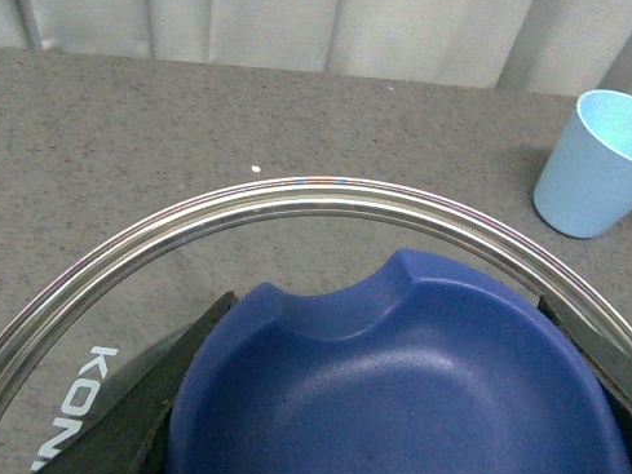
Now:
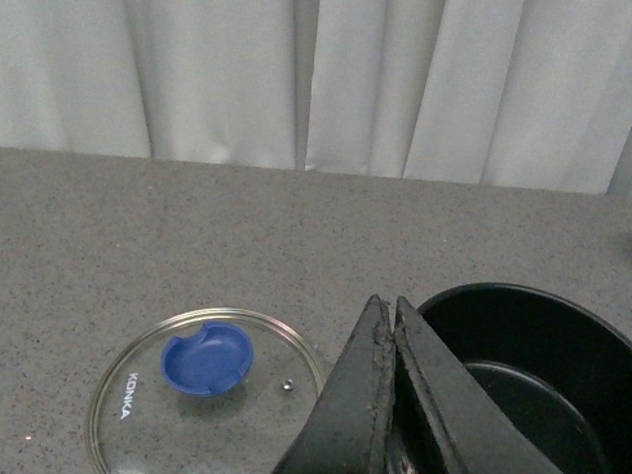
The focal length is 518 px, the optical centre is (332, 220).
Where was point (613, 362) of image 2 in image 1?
hidden
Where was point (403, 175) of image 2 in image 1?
[208, 57]
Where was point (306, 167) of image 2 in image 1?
[44, 43]
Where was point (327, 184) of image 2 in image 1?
[77, 73]
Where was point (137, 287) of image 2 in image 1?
out of view
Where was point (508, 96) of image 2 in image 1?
out of view
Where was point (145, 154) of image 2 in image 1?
out of view
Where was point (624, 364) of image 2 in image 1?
hidden
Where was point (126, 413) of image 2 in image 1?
out of view
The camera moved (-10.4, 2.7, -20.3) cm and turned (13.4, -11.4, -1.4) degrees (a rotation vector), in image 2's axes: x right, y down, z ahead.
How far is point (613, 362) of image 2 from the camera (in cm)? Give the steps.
Same point in image 1: hidden, so can't triangulate
Estimated depth ≈ 35.1 cm
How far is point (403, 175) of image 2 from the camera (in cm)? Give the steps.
Same point in image 1: (208, 57)
Lens distortion: small
With the camera's turn undone = (208, 57) rotated by (-13.4, 11.4, 1.4) degrees = (319, 184)
Parallax in x = 319 - 403 = -84 px
Pixels from centre = 319 - 332 = -13 px
Depth = (focal length · move right - pixels from centre · move ahead) / parallax = (518 · (-10.4) - (-13) · (-20.3)) / (-84) = (-5387.2 - 263.9) / (-84) = -5651.1 / (-84) = 67.3 cm
